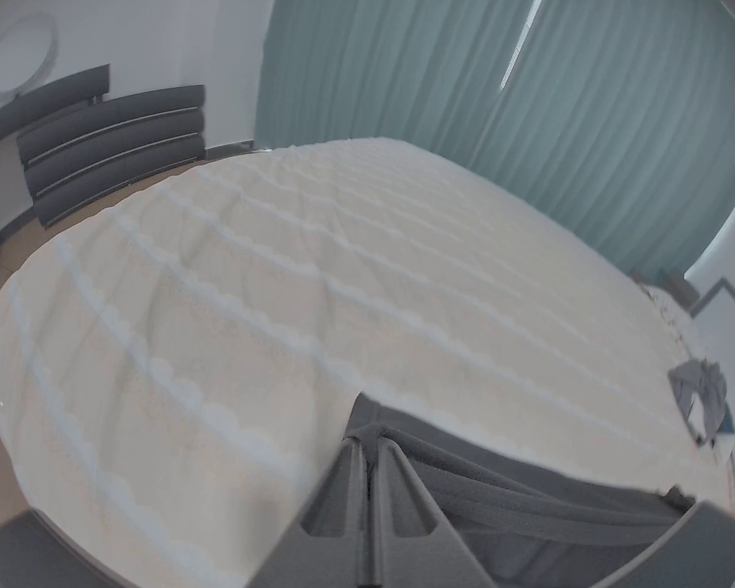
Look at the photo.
Is the point at <507, 448> more distant from the camera than 30 cm? Yes or no?
no
Any idea how far the point at <296, 255> is from the point at <223, 356> in centimeters?
approx. 12.9 cm
From the viewpoint of this shot, is the point at <266, 473> under 20 cm away? Yes or no?
yes
Tell me the distance from the viewpoint to the point at <356, 186>. I need it in centimeters.
approx. 43.3 cm
Say the depth of the point at <296, 255>. I need it in centimeters.
approx. 24.5 cm
The point at <439, 330> is how far from the point at <266, 473> in centimeters?
approx. 18.3 cm
